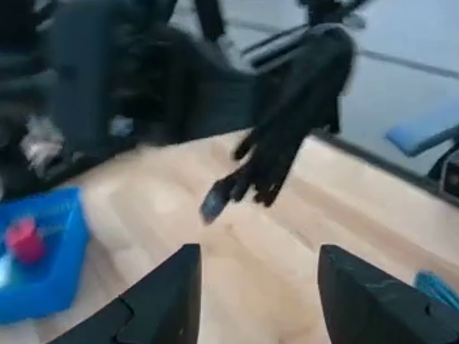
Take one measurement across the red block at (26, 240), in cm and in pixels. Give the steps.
True size ≈ 3.5 cm
Edges: (11, 249), (40, 233)
Apparent size = √((40 − 11)² + (249 − 233)²) = 33 px
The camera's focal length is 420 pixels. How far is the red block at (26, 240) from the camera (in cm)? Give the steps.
Distance = focal length × true size ÷ apparent size = 420 × 3.5 ÷ 33 = 44.5 cm
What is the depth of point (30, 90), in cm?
23.5
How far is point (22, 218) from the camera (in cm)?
51.4
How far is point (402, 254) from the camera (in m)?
0.388
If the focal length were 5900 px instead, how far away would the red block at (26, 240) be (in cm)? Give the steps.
Distance = focal length × true size ÷ apparent size = 5900 × 3.5 ÷ 33 = 625.8 cm
